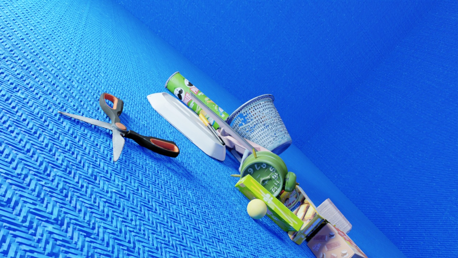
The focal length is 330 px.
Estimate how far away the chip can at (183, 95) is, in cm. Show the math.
Edge pixels: (171, 75), (225, 120)
Physical size across the line of sight ~ 23.5 cm
Size in the image = sqrt((225 - 171)**2 + (120 - 75)**2) = 70 px
Distance = focal length * physical size / size in the image = 330 * 23.5 / 70 = 110.8 cm
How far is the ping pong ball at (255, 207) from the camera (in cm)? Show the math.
Edge pixels: (256, 198), (256, 219)
Physical size across the line of sight ~ 4.2 cm
Size in the image = 219 - 198 = 21 px
Distance = focal length * physical size / size in the image = 330 * 4.2 / 21 = 66.0 cm
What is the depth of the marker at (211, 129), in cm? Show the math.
Edge pixels: (199, 114), (224, 145)
Physical size across the line of sight ~ 10.8 cm
Size in the image = sqrt((224 - 199)**2 + (145 - 114)**2) = 40 px
Distance = focal length * physical size / size in the image = 330 * 10.8 / 40 = 89.1 cm
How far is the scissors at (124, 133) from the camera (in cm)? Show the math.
Edge pixels: (59, 111), (179, 153)
Physical size across the line of sight ~ 21.3 cm
Size in the image = sqrt((179 - 59)**2 + (153 - 111)**2) = 127 px
Distance = focal length * physical size / size in the image = 330 * 21.3 / 127 = 55.3 cm
